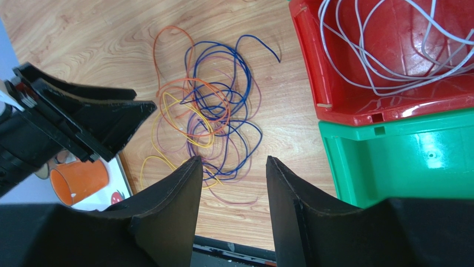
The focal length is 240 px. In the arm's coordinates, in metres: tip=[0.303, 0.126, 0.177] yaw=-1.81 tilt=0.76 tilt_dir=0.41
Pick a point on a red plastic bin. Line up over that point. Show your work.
Red plastic bin: pixel (348, 104)
Spot straight below the gripper: (303, 110)
Error right in the picture ~ 0.050 m
Error up in the picture ~ 0.017 m
Picture right, in the arm's axes = (cos(yaw), sin(yaw)) = (cos(-1.81), sin(-1.81)) = (-0.237, -0.972)
Picture up, in the arm's axes = (-sin(yaw), cos(yaw)) = (0.972, -0.237)
Move = error right * picture right + error up * picture up = 0.050 * (-0.237, -0.972) + 0.017 * (0.972, -0.237) = (0.005, -0.053) m
Target = tip + move = (0.303, 0.126) + (0.005, -0.053) = (0.308, 0.073) m
Distance to move = sqrt(0.005**2 + (-0.053)**2) = 0.053 m
Lined up before moving (within 0.02 m)? 0.053 >= 0.02, so no
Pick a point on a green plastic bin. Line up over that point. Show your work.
Green plastic bin: pixel (405, 158)
Spot straight below the gripper: (303, 110)
Error right in the picture ~ 0.108 m
Error up in the picture ~ -0.038 m
Picture right, in the arm's axes = (cos(yaw), sin(yaw)) = (cos(-1.81), sin(-1.81)) = (-0.237, -0.972)
Picture up, in the arm's axes = (-sin(yaw), cos(yaw)) = (0.972, -0.237)
Move = error right * picture right + error up * picture up = 0.108 * (-0.237, -0.972) + (-0.038) * (0.972, -0.237) = (-0.063, -0.096) m
Target = tip + move = (0.303, 0.126) + (-0.063, -0.096) = (0.240, 0.030) m
Distance to move = sqrt((-0.063)**2 + (-0.096)**2) = 0.115 m
Lined up before moving (within 0.02 m)? 0.115 >= 0.02, so no
